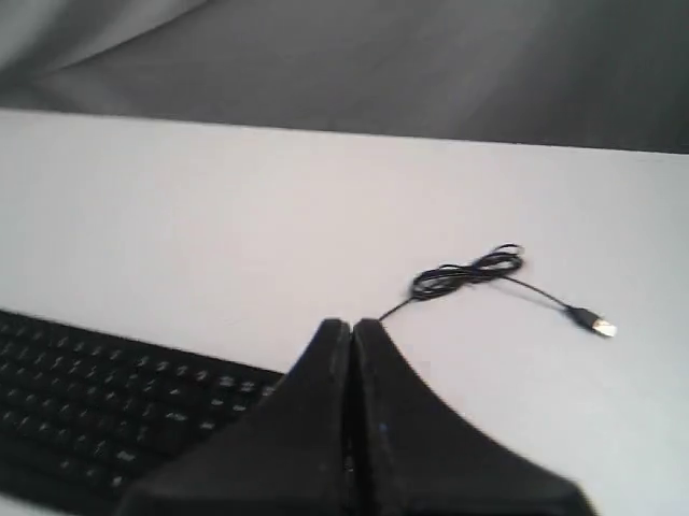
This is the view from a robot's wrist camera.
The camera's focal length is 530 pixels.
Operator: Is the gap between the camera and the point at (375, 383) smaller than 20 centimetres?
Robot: yes
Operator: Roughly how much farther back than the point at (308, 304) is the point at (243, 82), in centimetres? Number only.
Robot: 67.5
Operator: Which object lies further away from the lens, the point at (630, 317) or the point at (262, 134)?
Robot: point at (262, 134)
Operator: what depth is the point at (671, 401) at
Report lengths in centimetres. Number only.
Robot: 42.1
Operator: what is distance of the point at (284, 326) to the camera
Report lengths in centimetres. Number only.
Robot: 50.6
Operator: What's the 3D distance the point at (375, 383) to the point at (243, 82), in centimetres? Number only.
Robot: 119.1
